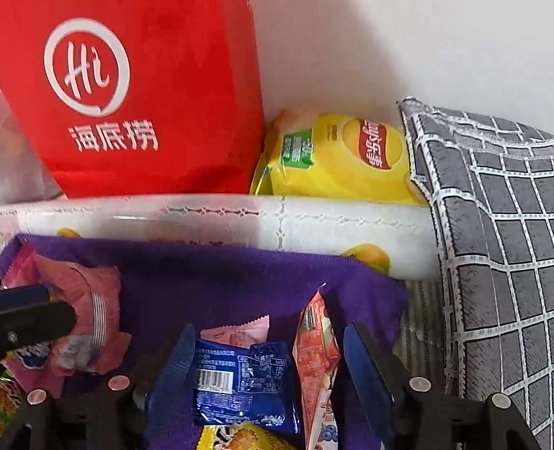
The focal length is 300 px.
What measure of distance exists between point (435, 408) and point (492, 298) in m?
0.12

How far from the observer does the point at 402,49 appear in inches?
9.21

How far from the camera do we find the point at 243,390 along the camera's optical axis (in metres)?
0.13

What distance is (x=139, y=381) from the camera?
0.07 meters

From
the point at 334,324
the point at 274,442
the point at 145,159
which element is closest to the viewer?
the point at 274,442

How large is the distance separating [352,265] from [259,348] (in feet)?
0.28

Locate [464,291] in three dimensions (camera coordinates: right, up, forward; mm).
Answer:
(105, -35, 139)

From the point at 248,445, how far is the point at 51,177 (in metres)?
0.35

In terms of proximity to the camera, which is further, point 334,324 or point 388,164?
point 388,164

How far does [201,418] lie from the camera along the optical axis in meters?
0.13

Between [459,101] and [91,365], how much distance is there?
0.41 metres

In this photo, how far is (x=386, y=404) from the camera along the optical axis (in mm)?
67

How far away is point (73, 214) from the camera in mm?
210

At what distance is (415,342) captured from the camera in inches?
7.59

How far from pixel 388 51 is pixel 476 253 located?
208 mm

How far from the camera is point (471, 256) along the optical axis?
0.14 meters

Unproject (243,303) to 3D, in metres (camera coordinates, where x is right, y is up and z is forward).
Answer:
(-0.023, -0.055, 0.203)

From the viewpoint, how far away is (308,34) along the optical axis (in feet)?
0.78

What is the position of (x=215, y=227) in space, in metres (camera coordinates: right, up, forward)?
(-0.042, -0.001, 0.203)

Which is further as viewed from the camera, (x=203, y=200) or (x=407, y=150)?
(x=407, y=150)

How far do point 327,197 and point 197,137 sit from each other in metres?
0.11

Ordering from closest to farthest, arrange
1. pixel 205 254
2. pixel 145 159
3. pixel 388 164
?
pixel 205 254 → pixel 145 159 → pixel 388 164

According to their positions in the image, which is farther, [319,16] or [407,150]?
[407,150]
